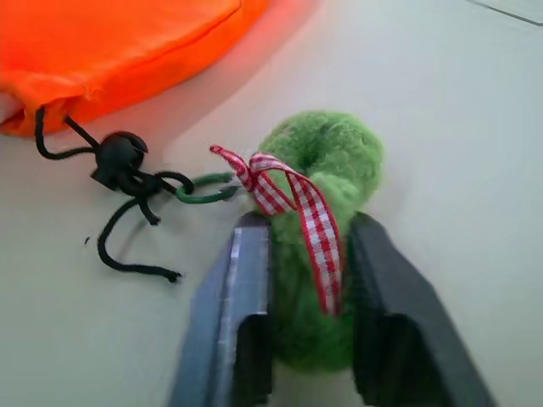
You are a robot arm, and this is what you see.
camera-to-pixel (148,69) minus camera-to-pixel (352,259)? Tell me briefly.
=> The range offset of pixel (148,69) beyond pixel (352,259) is 7.0 cm.
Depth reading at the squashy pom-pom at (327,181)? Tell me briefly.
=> The camera is separated from the squashy pom-pom at (327,181) by 8.7 cm.
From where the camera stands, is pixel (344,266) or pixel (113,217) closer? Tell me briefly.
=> The nearer to the camera, of pixel (344,266) and pixel (113,217), is pixel (344,266).
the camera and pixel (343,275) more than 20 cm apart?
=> no
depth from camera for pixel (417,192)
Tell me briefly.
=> From the viewpoint of this photo, pixel (417,192) is 10.9 cm away.
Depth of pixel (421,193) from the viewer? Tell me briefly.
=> The camera is separated from pixel (421,193) by 10.8 cm.
